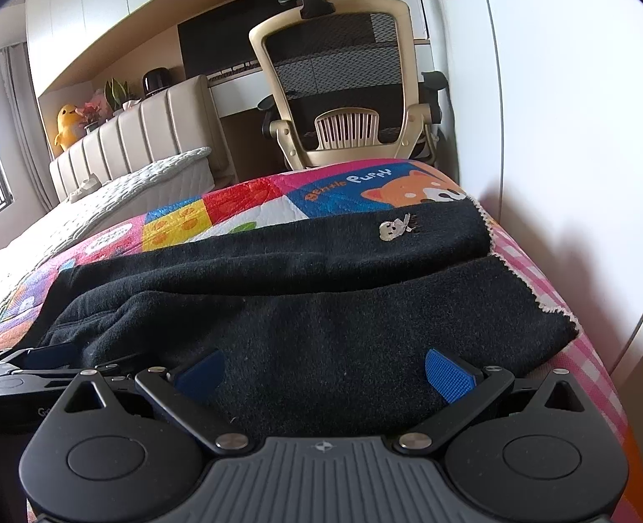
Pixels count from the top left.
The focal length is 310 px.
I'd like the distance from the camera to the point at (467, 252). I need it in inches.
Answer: about 7.7 inches
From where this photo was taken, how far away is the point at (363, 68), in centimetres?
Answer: about 77.2 centimetres
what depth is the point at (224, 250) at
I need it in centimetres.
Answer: about 28.3 centimetres
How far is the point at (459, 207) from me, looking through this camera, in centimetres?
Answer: about 23.2 centimetres
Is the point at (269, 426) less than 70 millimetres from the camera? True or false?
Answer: false
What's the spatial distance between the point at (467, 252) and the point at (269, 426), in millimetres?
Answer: about 163 millimetres
